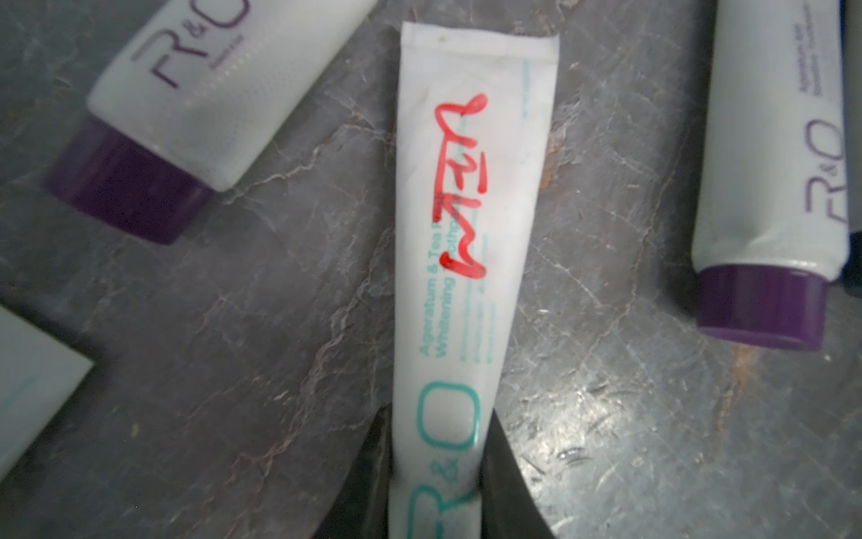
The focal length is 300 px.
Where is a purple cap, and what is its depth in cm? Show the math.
Position in the image: (109, 176)
Edges: (106, 222), (150, 151)
Size in the image = √((150 − 106)² + (222 − 151)²) = 84 px
Physical size ≈ 2.0 cm
Depth = focal length × physical size ÷ size in the image = 300 × 2.0 ÷ 84 = 7.1 cm
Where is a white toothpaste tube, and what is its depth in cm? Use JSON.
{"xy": [193, 98], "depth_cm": 7.6}
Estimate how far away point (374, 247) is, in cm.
9.8
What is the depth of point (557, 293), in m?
0.102
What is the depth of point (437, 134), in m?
0.077
